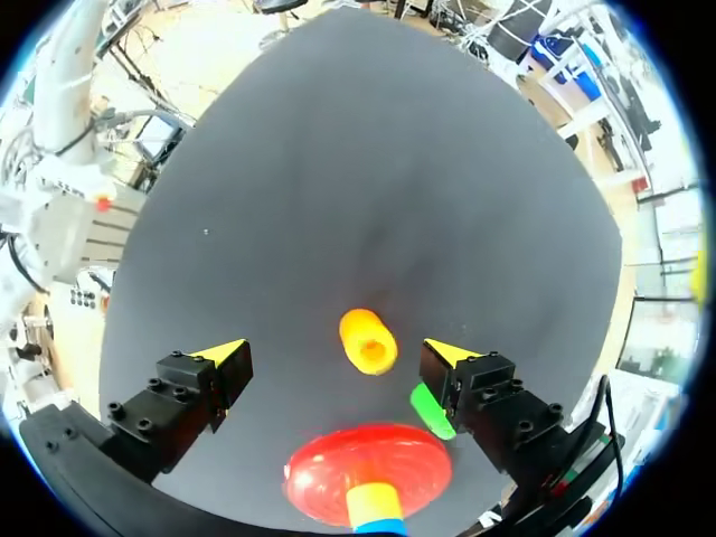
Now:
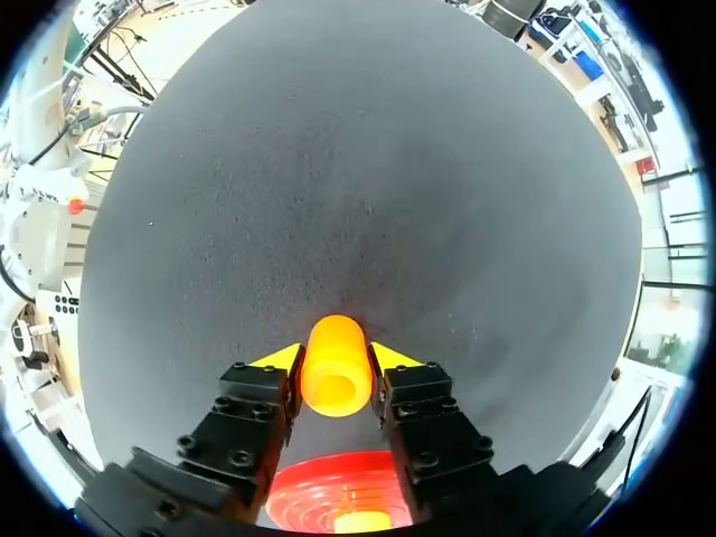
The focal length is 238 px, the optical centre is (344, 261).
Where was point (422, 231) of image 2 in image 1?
[420, 245]
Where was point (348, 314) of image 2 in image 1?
[361, 309]
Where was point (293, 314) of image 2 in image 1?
[317, 308]
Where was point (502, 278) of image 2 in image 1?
[484, 284]
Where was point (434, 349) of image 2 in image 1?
[428, 339]
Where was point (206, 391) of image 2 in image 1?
hidden
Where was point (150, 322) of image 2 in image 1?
[178, 315]
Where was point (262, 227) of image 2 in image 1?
[294, 236]
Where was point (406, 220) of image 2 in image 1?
[408, 237]
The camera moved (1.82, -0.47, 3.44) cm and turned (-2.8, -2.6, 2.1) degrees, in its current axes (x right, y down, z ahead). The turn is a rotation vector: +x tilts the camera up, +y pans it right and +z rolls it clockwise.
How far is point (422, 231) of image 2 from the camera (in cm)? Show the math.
Same point in image 1: (420, 245)
Lens distortion: small
Without the rotation = (420, 245) rotated by (2.8, 2.6, -2.1) degrees = (432, 230)
Shift in x = 432 - 422 = 10 px
Pixels from centre = 432 - 344 = 88 px
Depth = (focal length × move right - pixels from centre × move ahead) / shift = (238 × 1.82 - 88 × 3.44) / 10 = (433.16 - 302.72) / 10 = 130.44 / 10 = 13.0 cm
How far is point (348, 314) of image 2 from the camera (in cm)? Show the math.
Same point in image 1: (361, 309)
Lens distortion: small
Without the rotation = (361, 309) rotated by (2.8, 2.6, -2.1) degrees = (373, 296)
Shift in x = 373 - 348 = 25 px
Pixels from centre = 373 - 344 = 29 px
Depth = (focal length × move right - pixels from centre × move ahead) / shift = (238 × 1.82 - 29 × 3.44) / 25 = (433.16 - 99.76) / 25 = 333.4 / 25 = 13.3 cm
